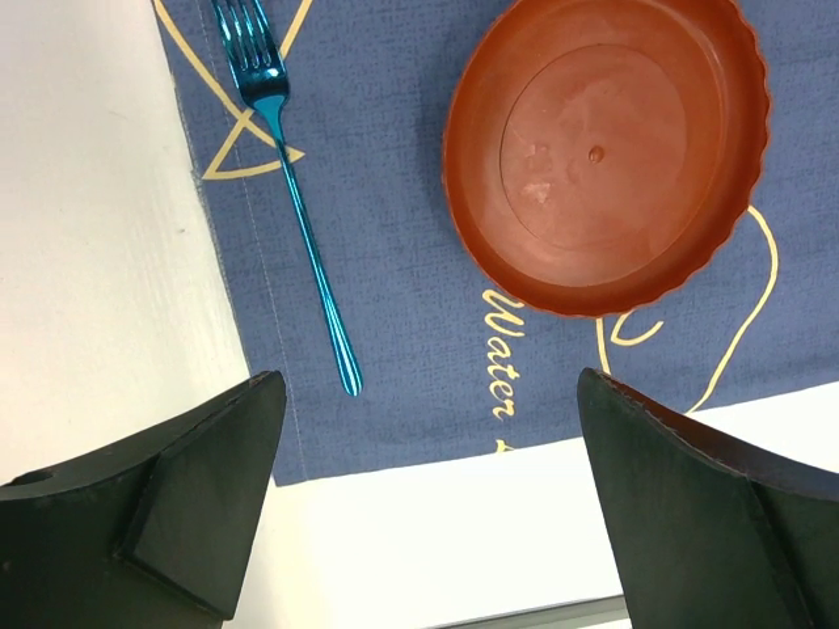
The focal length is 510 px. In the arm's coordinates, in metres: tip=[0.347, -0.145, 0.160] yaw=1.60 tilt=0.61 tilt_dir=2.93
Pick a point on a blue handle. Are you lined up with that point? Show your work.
Blue handle: pixel (345, 357)
Where the gripper would land if lowered vertically: (391, 282)
Gap right in the image ≈ -0.028 m
Gap up in the image ≈ -0.043 m
Image right, in the arm's axes = (cos(yaw), sin(yaw)) = (cos(1.60), sin(1.60)) = (-0.029, 1.000)
Image up, in the arm's axes = (-sin(yaw), cos(yaw)) = (-1.000, -0.029)
Move = gap right × image right + gap up × image up = -0.028 × (-0.029, 1.000) + (-0.043) × (-1.000, -0.029) = (0.044, -0.027) m
Goal = tip + move = (0.347, -0.145) + (0.044, -0.027) = (0.391, -0.172) m
Length of the move = √(0.044² + (-0.027)²) = 0.052 m
Lined up (within 0.02 m)? 0.052 ≥ 0.02, so no
